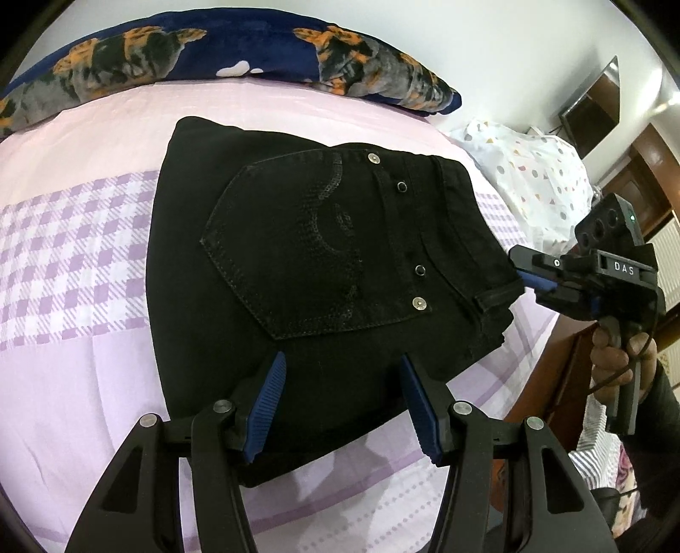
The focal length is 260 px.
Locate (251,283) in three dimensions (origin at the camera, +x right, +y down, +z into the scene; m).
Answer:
(-0.046, -0.002, 0.129)

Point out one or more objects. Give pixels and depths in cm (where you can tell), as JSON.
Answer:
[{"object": "white dotted pillow", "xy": [531, 179], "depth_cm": 70.9}, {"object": "black pants", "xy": [298, 264], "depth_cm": 13.8}, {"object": "navy dog-print blanket", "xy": [238, 55]}]

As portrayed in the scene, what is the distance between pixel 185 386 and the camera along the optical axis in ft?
0.34

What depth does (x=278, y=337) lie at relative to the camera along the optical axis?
12.6cm

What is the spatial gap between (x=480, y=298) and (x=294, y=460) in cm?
14.9

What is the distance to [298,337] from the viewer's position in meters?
0.13

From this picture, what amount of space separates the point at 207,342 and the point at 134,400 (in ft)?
0.19

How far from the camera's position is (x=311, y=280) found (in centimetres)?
13.8

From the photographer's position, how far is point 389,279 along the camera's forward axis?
0.15 meters

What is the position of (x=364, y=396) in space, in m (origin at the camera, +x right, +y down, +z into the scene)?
(0.012, 0.055, 0.126)

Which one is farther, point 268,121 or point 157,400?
point 268,121

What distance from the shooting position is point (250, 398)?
78mm

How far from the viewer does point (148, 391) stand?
0.10m

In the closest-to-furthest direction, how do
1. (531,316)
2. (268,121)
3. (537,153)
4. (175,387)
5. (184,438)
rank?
(184,438) → (175,387) → (268,121) → (531,316) → (537,153)

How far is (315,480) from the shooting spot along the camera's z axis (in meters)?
0.12

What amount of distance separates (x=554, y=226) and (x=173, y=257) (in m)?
1.02

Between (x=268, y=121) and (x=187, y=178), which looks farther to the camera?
(x=268, y=121)

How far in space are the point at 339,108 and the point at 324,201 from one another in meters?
0.31
